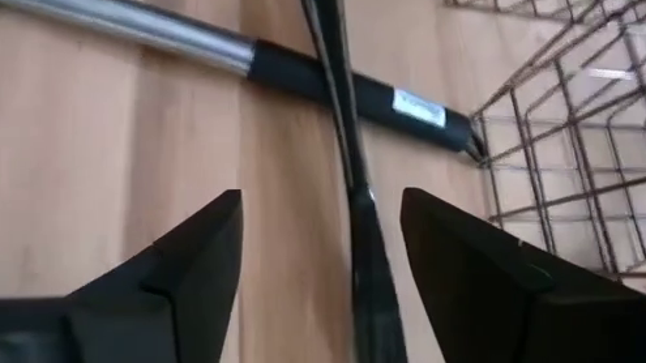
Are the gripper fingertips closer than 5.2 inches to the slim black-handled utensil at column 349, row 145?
yes
